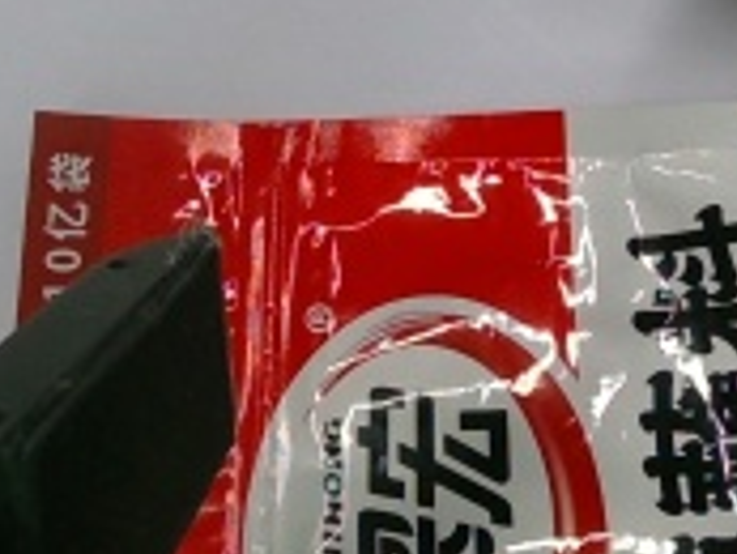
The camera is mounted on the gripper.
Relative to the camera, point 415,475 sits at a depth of 167 mm.
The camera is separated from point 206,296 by 93 mm.
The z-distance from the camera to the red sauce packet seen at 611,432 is 161 mm.
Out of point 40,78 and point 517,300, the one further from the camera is point 40,78.
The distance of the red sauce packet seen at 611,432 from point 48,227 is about 109 mm.
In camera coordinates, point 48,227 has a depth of 181 mm.
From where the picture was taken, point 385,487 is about 167 mm away.
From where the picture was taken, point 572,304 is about 169 mm away.
